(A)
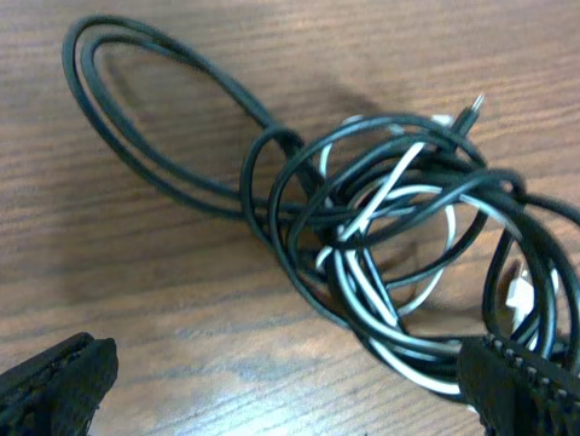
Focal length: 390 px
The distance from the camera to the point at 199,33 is 19.5 cm.
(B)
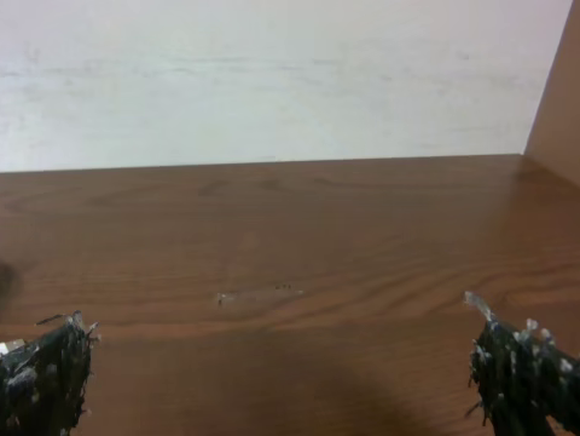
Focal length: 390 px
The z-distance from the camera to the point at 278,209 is 50.2 cm.
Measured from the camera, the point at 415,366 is 30.6 cm away.
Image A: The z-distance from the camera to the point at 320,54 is 20.8 cm.
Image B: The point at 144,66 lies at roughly 52.4 cm from the camera.
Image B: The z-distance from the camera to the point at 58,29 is 48.3 cm.
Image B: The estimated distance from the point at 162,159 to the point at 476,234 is 44.9 cm.
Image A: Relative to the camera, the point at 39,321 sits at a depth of 15.3 cm.
